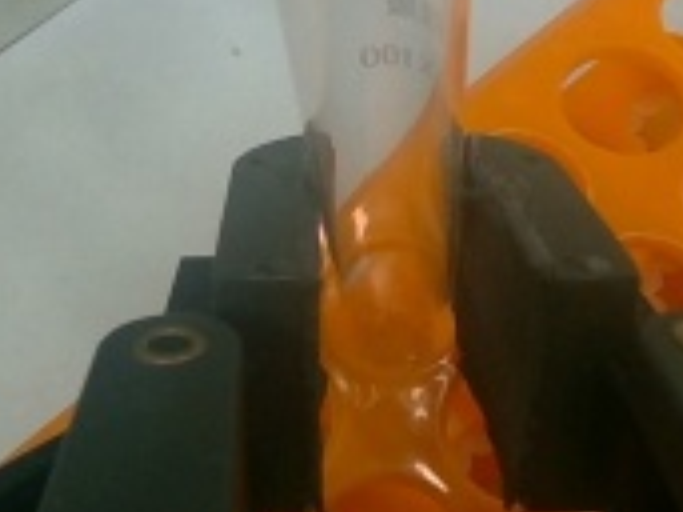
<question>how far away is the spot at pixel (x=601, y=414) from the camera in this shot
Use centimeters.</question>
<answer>7.7</answer>
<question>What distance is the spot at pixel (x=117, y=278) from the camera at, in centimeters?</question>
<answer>16.9</answer>
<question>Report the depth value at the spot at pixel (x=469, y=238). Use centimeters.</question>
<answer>8.8</answer>
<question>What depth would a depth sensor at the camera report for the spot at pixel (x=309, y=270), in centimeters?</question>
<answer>7.6</answer>
